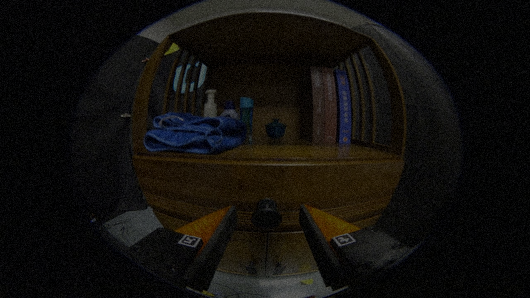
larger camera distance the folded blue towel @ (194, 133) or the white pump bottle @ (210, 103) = the white pump bottle
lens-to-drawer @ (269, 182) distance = 0.17 metres
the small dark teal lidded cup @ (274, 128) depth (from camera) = 0.40 metres
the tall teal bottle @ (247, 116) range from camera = 0.38 metres
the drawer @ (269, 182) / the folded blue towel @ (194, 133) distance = 0.14 metres
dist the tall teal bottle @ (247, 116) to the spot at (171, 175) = 0.28 metres
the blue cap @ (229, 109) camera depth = 0.39 metres
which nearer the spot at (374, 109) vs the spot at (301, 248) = the spot at (301, 248)
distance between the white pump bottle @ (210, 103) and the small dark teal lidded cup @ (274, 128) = 0.22 metres
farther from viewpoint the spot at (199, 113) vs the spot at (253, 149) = the spot at (199, 113)
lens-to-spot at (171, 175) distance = 0.18 metres
